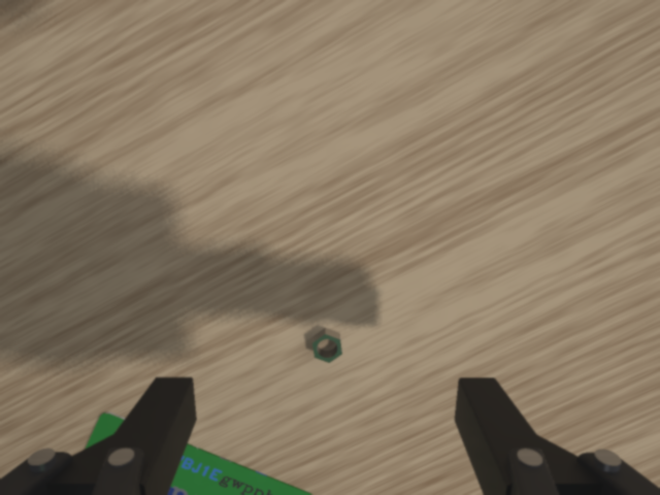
1. Distance of the nut near [327, 354] from the lens?
7 inches.
2. distance camera the surface at [281, 395]
7 inches.
3. What is the depth value of the surface at [555, 402]?
7 inches.
4. i need the depth for the surface at [413, 304]
7 inches.
